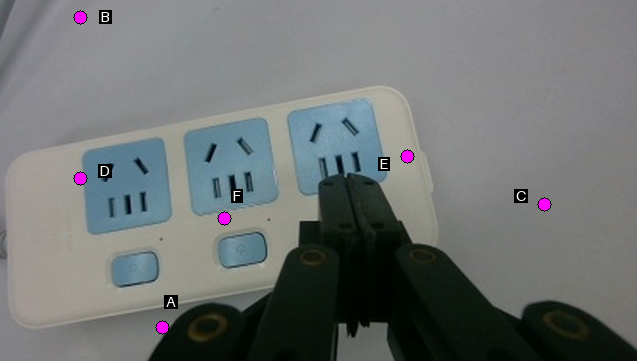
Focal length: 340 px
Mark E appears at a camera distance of 130 mm.
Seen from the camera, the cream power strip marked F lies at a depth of 127 mm.
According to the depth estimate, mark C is 154 mm from the camera.
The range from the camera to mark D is 132 mm.
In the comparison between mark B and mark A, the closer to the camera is mark A.
